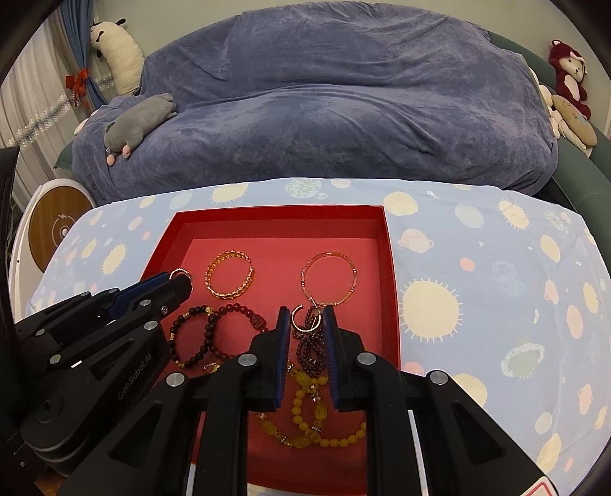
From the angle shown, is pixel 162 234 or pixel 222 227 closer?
pixel 222 227

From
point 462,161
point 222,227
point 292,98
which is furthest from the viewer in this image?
point 292,98

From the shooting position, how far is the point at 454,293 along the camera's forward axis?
20.4cm

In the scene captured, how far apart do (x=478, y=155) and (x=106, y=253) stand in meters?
1.034

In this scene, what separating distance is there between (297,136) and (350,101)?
0.227 meters

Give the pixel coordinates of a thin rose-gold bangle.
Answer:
(329, 277)

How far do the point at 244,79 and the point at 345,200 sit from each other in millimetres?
1015

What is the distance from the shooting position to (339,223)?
0.246 metres

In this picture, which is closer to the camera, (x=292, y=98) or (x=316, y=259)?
(x=316, y=259)

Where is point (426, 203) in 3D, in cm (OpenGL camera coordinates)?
(16.0, 7.0, -28.3)

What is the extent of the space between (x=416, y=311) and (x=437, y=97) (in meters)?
0.920

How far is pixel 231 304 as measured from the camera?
0.229 meters

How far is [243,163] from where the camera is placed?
723 mm

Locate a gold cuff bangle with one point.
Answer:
[229,279]

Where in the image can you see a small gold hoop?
(302, 319)

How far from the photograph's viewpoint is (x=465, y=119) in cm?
57.3

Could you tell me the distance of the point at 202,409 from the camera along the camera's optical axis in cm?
6.3

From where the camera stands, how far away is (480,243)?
234 mm

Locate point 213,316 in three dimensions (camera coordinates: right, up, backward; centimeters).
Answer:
(-9.0, -5.8, -21.2)

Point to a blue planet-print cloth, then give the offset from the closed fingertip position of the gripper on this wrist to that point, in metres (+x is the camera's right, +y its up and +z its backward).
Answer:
[477,267], offset (0.191, 0.024, -0.086)

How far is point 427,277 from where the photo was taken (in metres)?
0.219
